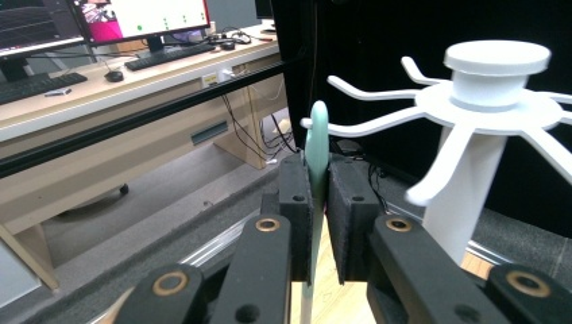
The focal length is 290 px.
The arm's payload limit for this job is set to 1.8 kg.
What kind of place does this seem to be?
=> It looks like an indoor office or lab workspace with computer desks.
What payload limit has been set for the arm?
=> 1.8 kg.
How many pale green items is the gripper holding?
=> Just one.
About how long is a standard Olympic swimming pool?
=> An Olympic swimming pool is 50 metres long.
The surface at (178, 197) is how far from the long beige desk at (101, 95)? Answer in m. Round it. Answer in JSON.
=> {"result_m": 0.7}
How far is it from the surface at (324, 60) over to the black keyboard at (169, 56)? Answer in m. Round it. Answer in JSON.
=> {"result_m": 0.7}
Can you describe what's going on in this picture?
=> A dark gripper is holding a slim, pale green item upright next to a white stand with curved arms sticking out. Behind it, a long desk with monitors and keyboards runs along the left side, and a black backdrop fills much of the right.
